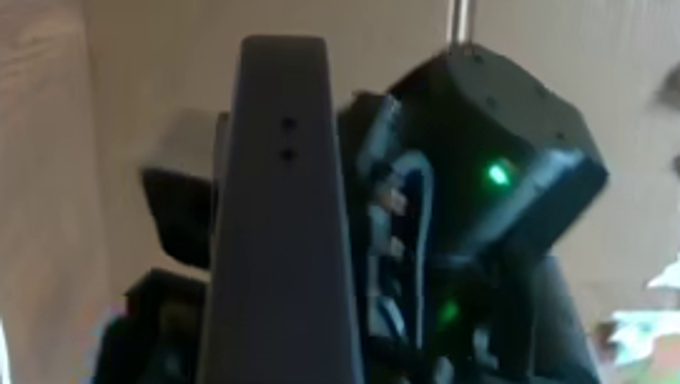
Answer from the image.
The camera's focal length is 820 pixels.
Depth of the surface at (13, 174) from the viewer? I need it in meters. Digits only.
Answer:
0.657
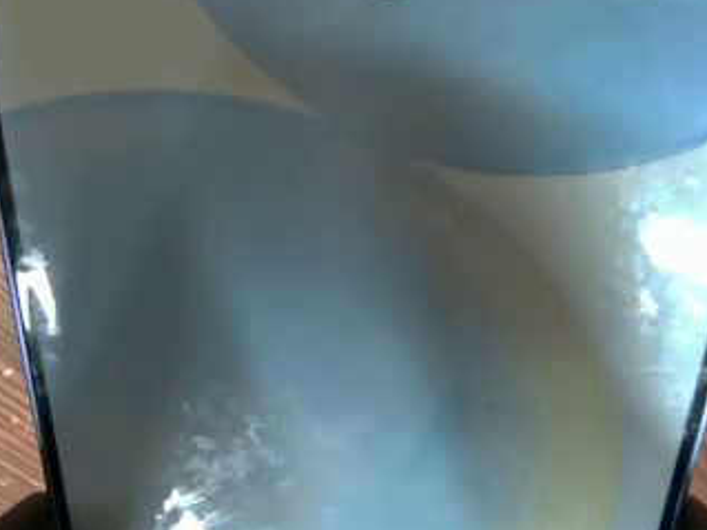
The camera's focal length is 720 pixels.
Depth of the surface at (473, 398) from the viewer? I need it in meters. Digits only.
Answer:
0.077
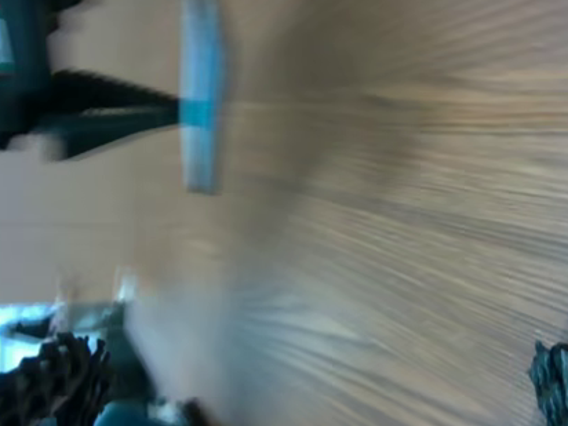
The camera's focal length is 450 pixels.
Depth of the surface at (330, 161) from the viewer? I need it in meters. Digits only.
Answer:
0.319
